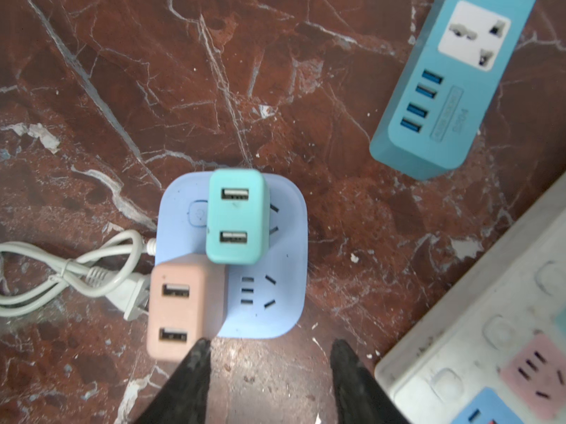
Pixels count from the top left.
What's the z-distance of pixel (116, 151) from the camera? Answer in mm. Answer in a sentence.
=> The camera sees pixel (116, 151) at a depth of 185 mm.
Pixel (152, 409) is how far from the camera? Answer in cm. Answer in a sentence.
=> The camera sees pixel (152, 409) at a depth of 6.0 cm.
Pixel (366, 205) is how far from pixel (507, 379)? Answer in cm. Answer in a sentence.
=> Going straight from pixel (507, 379) to pixel (366, 205) covers 12.1 cm.
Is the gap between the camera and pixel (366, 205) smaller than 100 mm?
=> Nope.
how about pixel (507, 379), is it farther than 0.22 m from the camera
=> Nope.
